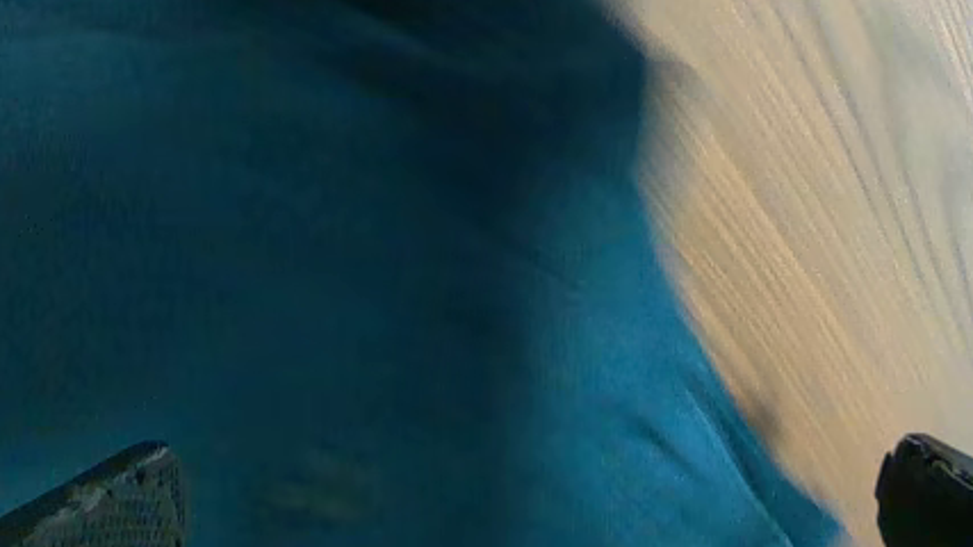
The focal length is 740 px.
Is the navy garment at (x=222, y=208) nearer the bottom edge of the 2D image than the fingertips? no
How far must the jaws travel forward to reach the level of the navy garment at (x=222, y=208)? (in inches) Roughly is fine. 4 inches
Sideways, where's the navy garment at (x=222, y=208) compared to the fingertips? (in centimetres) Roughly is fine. 8 centimetres to the left
